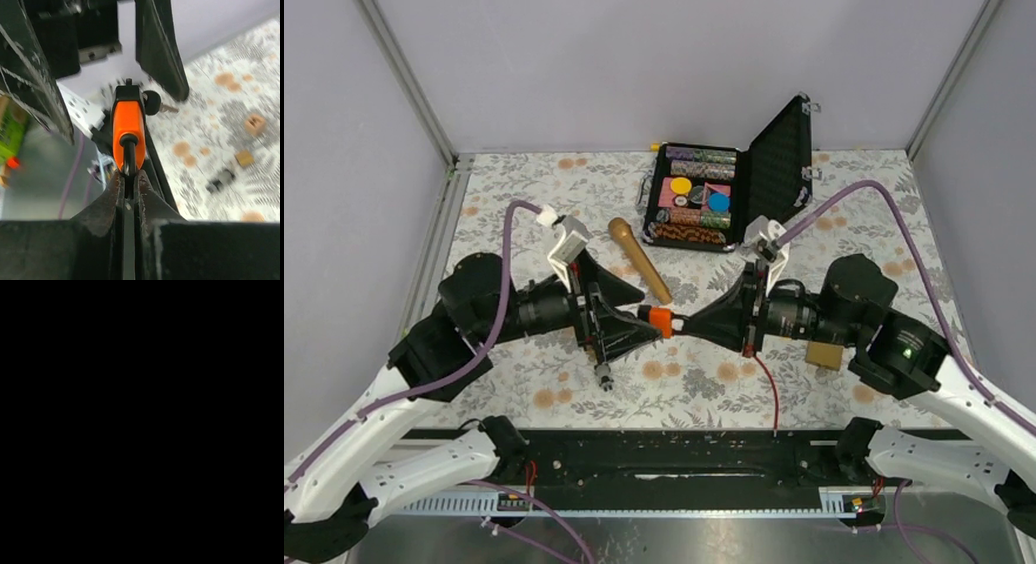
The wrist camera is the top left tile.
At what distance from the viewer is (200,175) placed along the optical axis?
52.7 cm

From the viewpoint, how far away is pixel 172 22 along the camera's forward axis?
182mm

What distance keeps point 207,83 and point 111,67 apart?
0.309 m

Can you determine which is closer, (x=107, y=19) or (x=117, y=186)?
(x=117, y=186)

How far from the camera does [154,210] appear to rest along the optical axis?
8.5 centimetres

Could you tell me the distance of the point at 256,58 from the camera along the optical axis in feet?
2.108

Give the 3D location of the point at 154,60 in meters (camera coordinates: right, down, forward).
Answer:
(0.011, -0.060, 0.193)

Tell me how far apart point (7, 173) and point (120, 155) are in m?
0.771

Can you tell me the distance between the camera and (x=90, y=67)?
2.556 feet

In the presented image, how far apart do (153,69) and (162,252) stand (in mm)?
182

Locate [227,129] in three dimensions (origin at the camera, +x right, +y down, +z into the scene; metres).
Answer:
(0.191, -0.022, 0.562)

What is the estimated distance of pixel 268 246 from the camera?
0.032m

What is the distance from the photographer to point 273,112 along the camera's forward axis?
538 mm

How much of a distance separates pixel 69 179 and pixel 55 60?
1.704 ft

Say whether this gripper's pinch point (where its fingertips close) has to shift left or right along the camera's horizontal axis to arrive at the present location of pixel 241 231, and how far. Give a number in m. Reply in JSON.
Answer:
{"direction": "right", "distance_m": 0.019}

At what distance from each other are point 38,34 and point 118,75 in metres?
0.657

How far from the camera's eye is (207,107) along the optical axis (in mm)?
619

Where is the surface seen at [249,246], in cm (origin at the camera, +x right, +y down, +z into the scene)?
(1.4, 1.4, 3.2)

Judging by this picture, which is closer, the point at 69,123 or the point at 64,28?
the point at 69,123

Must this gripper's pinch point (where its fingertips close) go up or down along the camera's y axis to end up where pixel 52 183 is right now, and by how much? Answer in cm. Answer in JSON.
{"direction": "down", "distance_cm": 10.2}

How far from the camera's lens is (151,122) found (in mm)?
666

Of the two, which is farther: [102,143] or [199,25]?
[199,25]

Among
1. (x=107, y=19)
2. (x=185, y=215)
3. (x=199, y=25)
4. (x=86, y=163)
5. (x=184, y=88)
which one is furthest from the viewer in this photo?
(x=199, y=25)

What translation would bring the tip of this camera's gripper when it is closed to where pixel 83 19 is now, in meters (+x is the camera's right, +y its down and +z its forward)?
(-0.040, -0.117, 0.052)

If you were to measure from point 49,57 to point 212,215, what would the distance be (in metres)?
0.402

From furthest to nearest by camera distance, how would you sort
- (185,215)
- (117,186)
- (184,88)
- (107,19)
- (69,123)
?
(185,215) > (107,19) > (184,88) > (69,123) > (117,186)

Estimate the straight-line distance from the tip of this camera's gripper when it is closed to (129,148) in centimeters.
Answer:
1.7
